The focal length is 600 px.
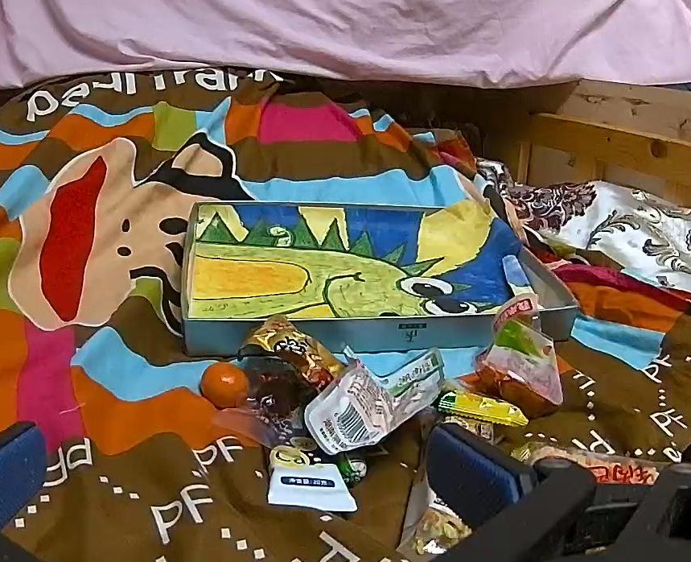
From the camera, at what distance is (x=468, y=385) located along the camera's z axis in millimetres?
417

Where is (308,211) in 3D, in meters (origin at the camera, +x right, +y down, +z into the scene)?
(-0.042, -0.080, 0.687)

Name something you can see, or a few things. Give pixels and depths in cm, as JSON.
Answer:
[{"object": "shallow grey box", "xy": [560, 316], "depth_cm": 51.0}, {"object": "yellow-green bar", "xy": [483, 409], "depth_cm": 35.4}, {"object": "white packet", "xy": [363, 405], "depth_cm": 35.8}, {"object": "gold-wrapped sweet", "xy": [290, 349], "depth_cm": 39.6}, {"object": "orange bag", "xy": [520, 369], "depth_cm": 38.4}]

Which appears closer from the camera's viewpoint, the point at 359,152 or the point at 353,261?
the point at 353,261

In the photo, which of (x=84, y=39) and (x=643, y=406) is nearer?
(x=643, y=406)

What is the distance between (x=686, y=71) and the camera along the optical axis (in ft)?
2.798

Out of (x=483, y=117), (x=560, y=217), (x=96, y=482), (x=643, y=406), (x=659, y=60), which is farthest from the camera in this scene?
(x=483, y=117)

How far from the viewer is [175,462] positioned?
27.8 cm

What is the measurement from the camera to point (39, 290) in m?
0.459

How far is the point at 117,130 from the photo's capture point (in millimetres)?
687

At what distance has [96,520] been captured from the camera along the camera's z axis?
0.225 meters

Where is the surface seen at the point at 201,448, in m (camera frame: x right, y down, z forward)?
(-0.078, 0.093, 0.316)

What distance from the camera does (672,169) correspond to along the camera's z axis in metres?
0.688

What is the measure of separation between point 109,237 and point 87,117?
0.225 meters

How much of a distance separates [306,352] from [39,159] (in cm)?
39.8

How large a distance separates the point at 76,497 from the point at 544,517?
22.6 cm

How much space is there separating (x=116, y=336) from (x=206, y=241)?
0.251 m

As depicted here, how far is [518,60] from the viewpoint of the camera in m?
0.883
